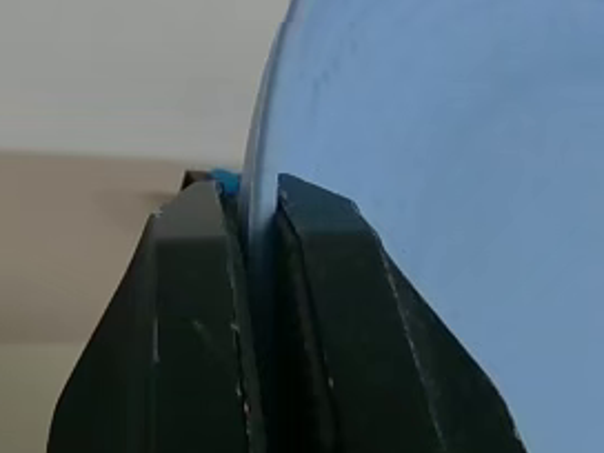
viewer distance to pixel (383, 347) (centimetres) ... 7
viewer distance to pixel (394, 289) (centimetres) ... 8
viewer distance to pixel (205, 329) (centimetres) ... 7
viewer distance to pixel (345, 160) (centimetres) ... 12
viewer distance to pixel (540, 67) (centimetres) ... 16
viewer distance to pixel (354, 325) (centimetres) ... 7
